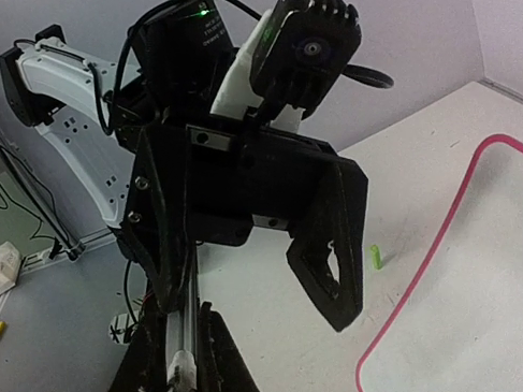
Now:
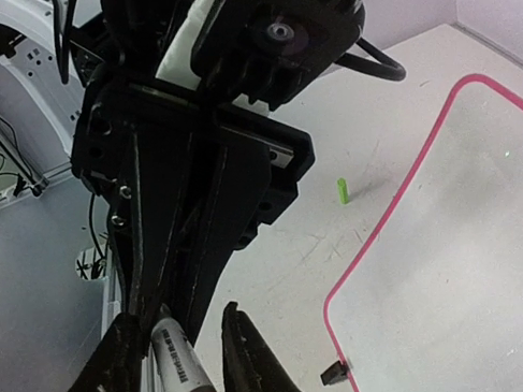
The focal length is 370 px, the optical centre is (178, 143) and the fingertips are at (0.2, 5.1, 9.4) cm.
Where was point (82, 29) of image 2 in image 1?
[121, 92]
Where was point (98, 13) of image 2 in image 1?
[134, 78]
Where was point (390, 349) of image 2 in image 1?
out of view
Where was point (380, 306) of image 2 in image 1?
[414, 369]
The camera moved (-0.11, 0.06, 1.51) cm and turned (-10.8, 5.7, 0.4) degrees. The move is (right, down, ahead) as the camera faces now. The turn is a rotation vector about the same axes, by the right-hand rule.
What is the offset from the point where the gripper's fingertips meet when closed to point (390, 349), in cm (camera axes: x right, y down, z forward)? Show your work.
Match in image 1: out of view, so can't triangulate
Estimated depth ~ 23.7 cm
Right of the camera ~ 17.4 cm
Down from the camera ~ 17.0 cm
From the fingertips = (right, down, depth) - fingertips = (17.4, 17.0, 23.7) - (0.2, 5.1, 9.4) = (17.2, 11.9, 14.3) cm
Between the fingers? no
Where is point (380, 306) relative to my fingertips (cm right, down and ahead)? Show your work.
Match in image 1: (414, 369)
Lens distortion: too large to triangulate
Estimated depth ~ 25.9 cm
Right of the camera ~ 17.0 cm
Down from the camera ~ 13.8 cm
From the fingertips = (right, down, depth) - fingertips = (17.0, 13.8, 25.9) - (0.2, 5.1, 9.4) = (16.8, 8.7, 16.5) cm
Between the fingers? no
